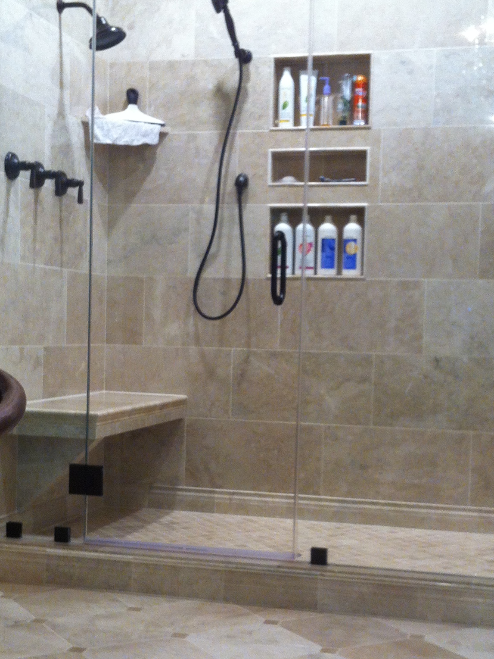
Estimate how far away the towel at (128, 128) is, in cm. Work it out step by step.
Opposite edges: (94, 125), (164, 125)
Actual span ≈ 29.1 cm
Span in pixels = 164 - 94 = 70 px
Focal length ≈ 1130 px
Distance = focal length * actual span / span in pixels = 1130 * 29.1 / 70 = 469.8 cm
